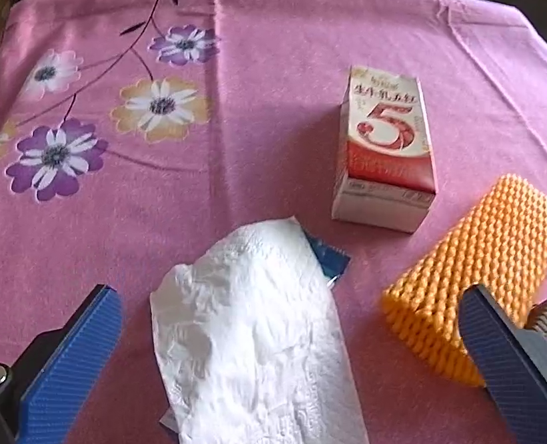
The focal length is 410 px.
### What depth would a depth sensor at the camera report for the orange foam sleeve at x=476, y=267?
roughly 0.195 metres

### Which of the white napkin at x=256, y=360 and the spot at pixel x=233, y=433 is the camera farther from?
the white napkin at x=256, y=360

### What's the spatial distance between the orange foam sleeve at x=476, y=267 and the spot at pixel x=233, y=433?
roughly 0.144 metres

